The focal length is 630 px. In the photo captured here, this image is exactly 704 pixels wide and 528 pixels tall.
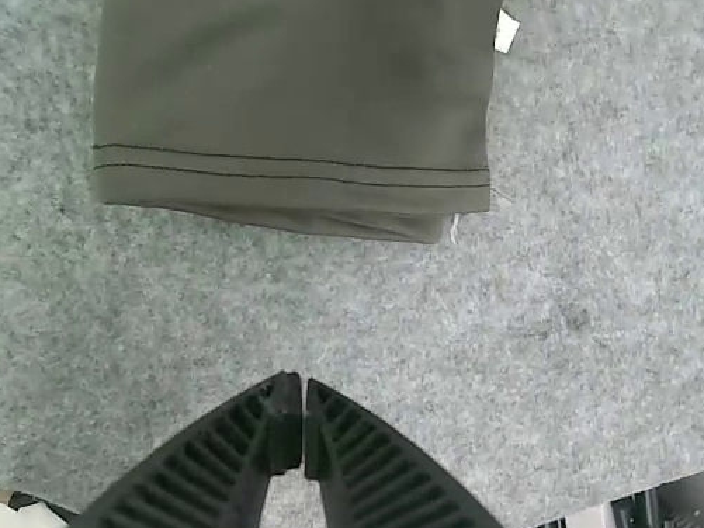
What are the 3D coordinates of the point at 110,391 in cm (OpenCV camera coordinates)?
(-9.9, 5.2, 25.8)

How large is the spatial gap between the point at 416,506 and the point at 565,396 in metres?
0.248

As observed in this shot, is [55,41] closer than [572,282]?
Yes

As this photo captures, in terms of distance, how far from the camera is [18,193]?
0.242 metres

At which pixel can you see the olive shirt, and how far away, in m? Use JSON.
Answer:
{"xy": [305, 66], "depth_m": 0.246}

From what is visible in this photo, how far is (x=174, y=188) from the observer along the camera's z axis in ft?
0.735

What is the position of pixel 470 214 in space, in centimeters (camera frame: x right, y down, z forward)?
(5.1, -2.1, 27.3)

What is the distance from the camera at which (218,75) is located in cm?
23.4

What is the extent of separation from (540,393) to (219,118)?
7.95 inches

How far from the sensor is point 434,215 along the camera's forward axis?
266 mm

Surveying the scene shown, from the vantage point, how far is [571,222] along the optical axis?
1.015 ft

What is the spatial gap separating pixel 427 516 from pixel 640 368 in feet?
0.906

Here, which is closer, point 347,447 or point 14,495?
point 347,447

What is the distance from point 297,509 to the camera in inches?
11.14

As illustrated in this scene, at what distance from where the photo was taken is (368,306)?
0.936 feet

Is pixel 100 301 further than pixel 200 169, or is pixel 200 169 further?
pixel 100 301

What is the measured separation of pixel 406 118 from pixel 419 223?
0.146 ft

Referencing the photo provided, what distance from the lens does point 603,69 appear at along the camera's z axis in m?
0.305
